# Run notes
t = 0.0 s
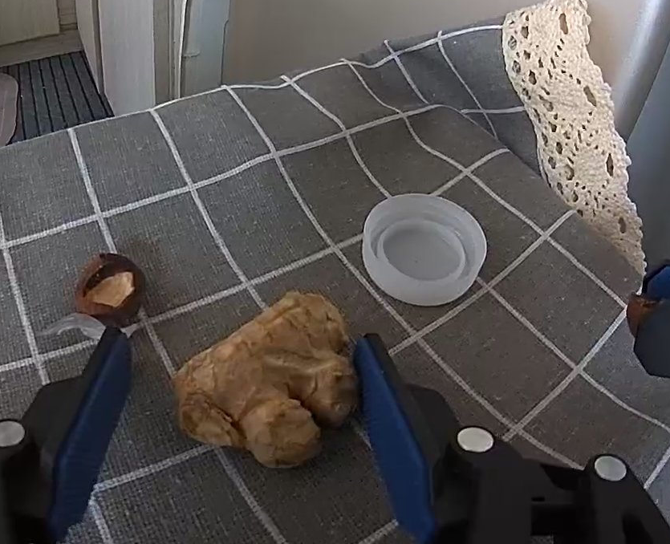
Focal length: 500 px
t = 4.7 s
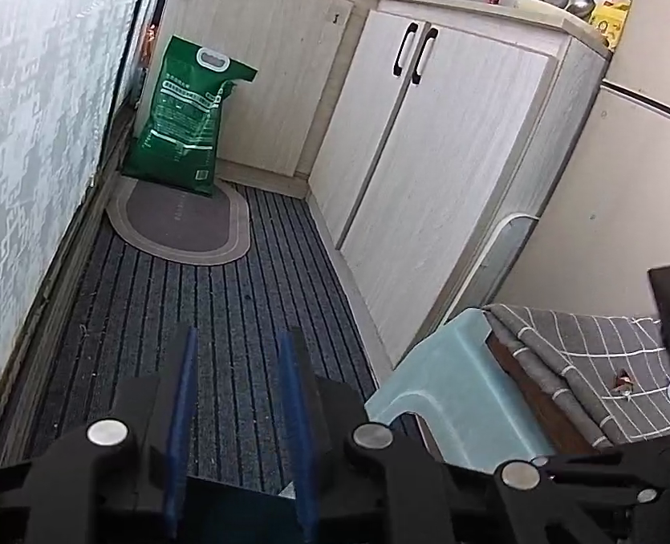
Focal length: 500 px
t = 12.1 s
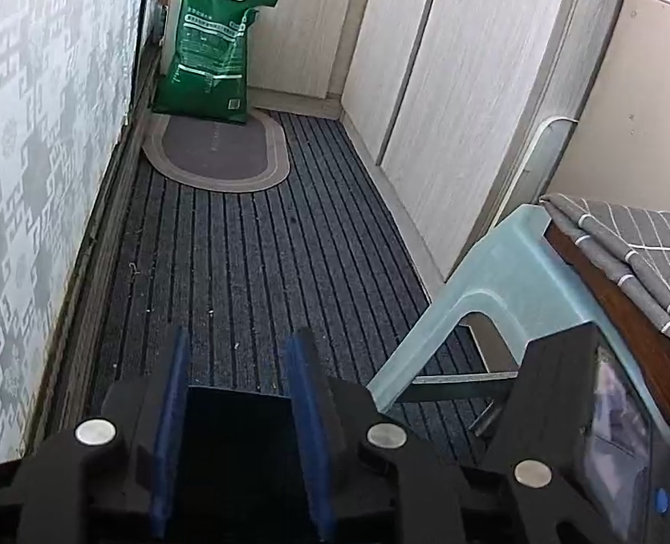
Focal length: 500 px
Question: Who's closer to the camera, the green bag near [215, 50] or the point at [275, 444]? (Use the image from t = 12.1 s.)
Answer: The point at [275, 444]

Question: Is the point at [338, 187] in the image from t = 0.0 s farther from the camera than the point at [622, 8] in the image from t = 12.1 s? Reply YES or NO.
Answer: NO

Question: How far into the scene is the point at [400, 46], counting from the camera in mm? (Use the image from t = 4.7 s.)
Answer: 1104 mm

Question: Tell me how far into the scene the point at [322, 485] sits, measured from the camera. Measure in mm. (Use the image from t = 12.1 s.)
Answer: 76 mm

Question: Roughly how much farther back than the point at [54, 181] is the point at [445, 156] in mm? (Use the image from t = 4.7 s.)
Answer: 341 mm

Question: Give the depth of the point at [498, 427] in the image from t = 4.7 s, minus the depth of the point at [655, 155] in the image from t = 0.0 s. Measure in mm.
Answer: 68 mm

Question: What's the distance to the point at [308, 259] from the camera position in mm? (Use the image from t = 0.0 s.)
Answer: 156 mm

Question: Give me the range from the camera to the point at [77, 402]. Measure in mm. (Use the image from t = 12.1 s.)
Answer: 512 mm

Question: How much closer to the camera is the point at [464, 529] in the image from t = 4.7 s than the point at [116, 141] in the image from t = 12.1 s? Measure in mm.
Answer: 734 mm

